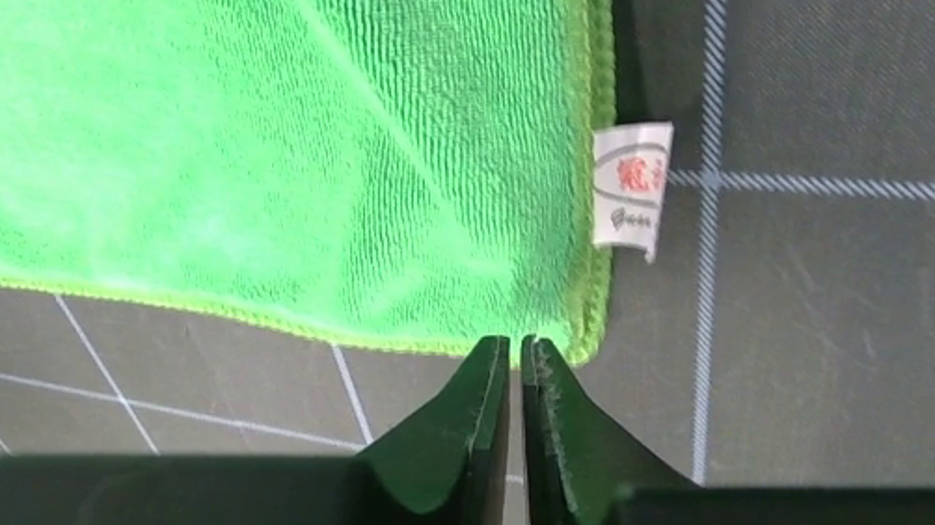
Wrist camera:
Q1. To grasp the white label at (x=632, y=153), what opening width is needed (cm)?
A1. 1.4 cm

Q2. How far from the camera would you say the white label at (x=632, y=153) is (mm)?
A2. Somewhere near 142 mm.

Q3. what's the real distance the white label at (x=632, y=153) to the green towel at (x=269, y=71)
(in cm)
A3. I'd say 7.5 cm.

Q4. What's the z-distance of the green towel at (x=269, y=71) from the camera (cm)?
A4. Close to 14.7 cm.

